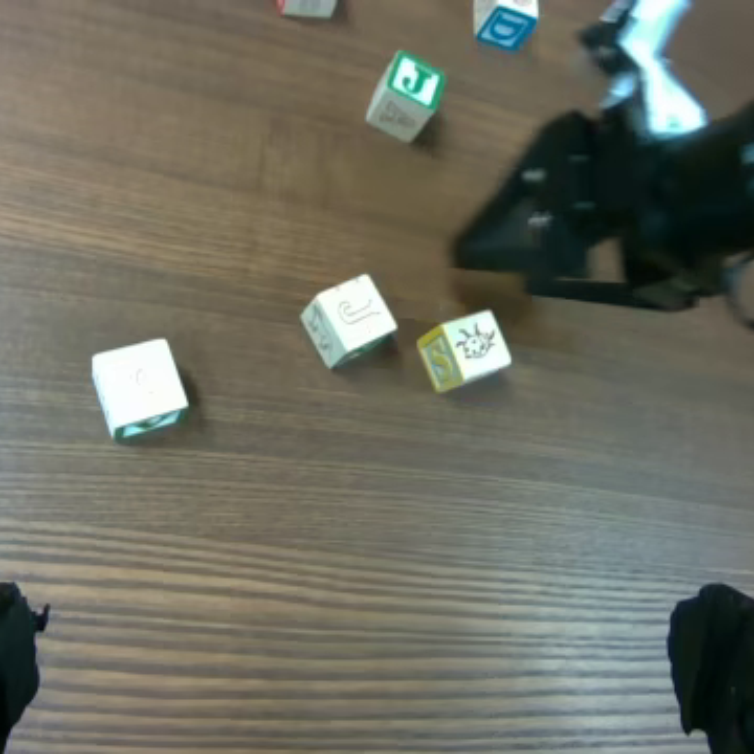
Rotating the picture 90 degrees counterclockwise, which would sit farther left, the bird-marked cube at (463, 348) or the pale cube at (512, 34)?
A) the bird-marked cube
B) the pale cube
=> B) the pale cube
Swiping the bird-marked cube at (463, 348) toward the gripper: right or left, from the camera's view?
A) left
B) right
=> A) left
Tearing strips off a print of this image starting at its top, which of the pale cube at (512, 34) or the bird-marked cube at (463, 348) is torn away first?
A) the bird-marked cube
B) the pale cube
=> B) the pale cube
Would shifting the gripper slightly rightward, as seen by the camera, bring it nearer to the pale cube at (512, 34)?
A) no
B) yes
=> B) yes
